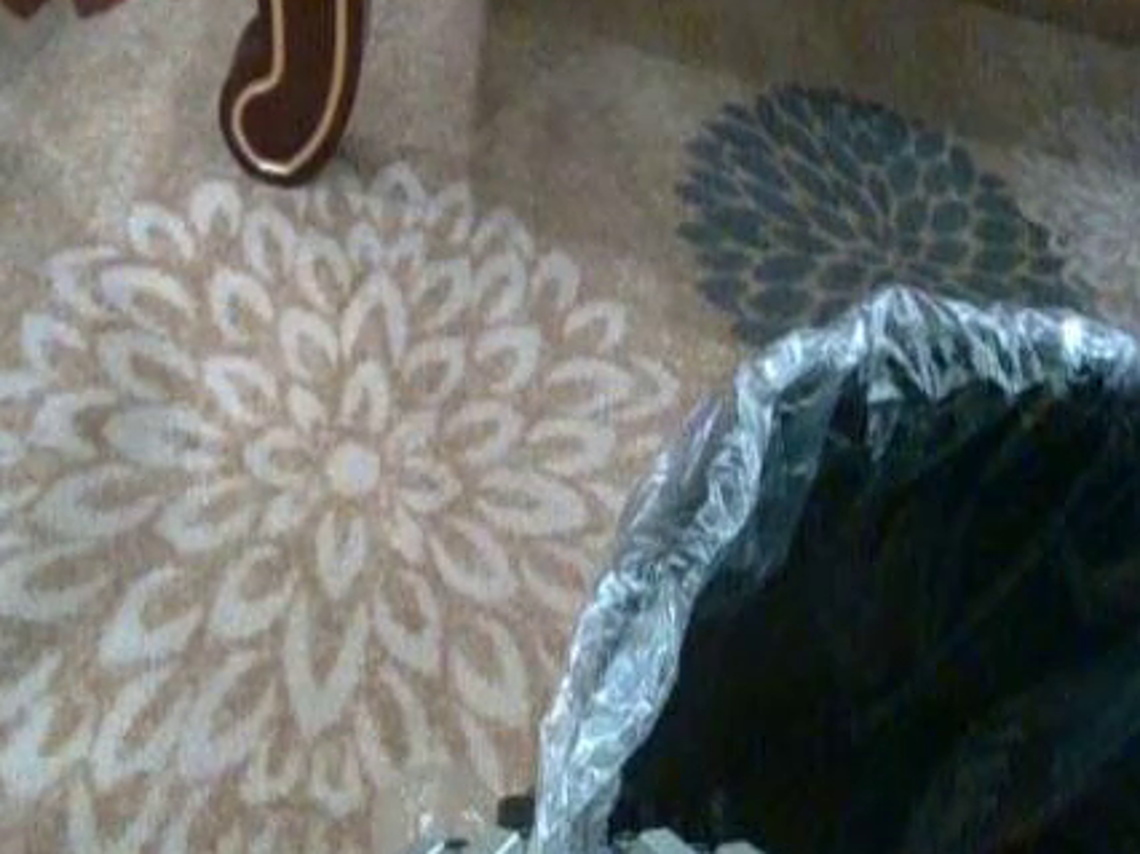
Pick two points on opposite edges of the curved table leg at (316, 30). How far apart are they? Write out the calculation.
Actual span ≈ 7.2 cm
Edges: (251, 24), (365, 36)
Span in pixels = √((365 - 251)² + (36 - 24)²) = 115 px
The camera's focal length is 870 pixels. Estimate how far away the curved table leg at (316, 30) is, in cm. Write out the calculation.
Distance = focal length × actual span / span in pixels = 870 × 7.2 / 115 = 54.5 cm
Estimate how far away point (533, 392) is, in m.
0.560
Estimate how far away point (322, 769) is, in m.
0.422
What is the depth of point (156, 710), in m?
0.419
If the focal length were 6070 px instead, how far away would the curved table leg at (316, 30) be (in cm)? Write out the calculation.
Distance = focal length × actual span / span in pixels = 6070 × 7.2 / 115 = 380.0 cm
